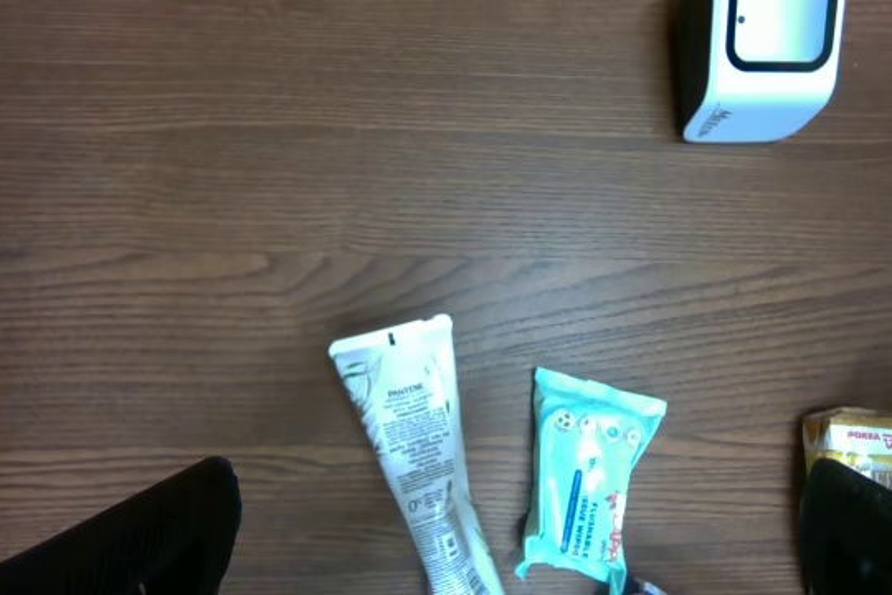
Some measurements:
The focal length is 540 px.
the teal packet lateral displacement:
right by 5.7 cm
axial distance tip to the teal packet:
20.5 cm
